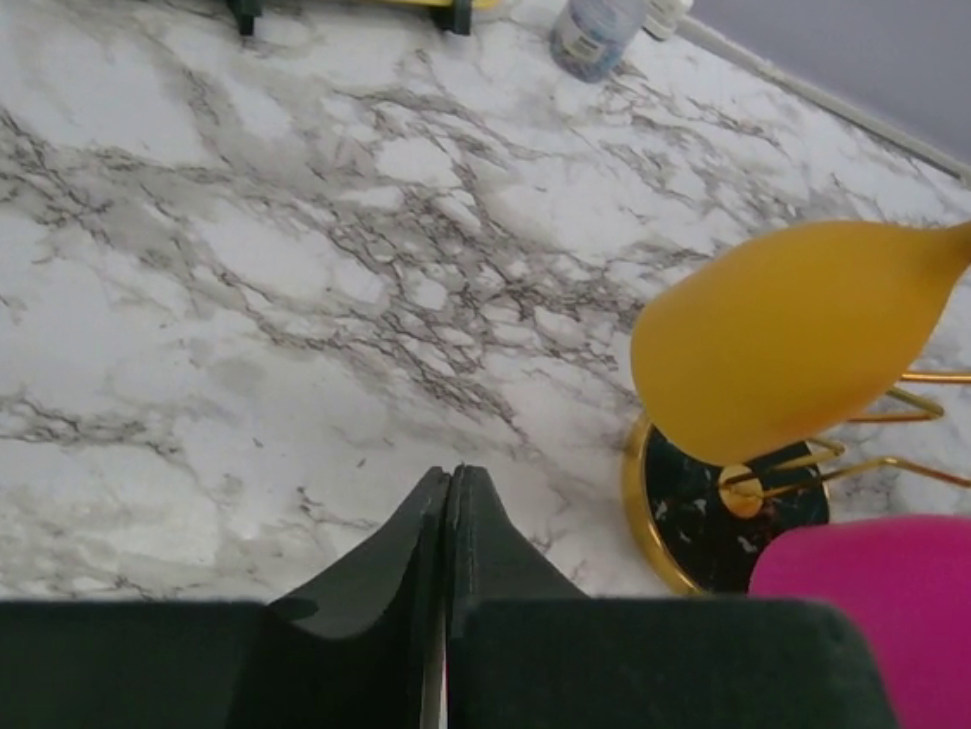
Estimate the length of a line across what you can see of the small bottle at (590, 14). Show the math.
True size ≈ 5.7 cm
Opposite edges: (566, 1), (633, 37)
Size in pixels = √((633 − 566)² + (37 − 1)²) = 76 px
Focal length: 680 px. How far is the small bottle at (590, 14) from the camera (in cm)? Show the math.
Distance from the camera = focal length × true size / size in pixels = 680 × 5.7 / 76 = 51.0 cm
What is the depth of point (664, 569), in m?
0.41
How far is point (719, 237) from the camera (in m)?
0.54
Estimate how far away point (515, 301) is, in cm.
44.5
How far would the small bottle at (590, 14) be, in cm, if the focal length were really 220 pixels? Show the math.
Distance from the camera = focal length × true size / size in pixels = 220 × 5.7 / 76 = 16.5 cm
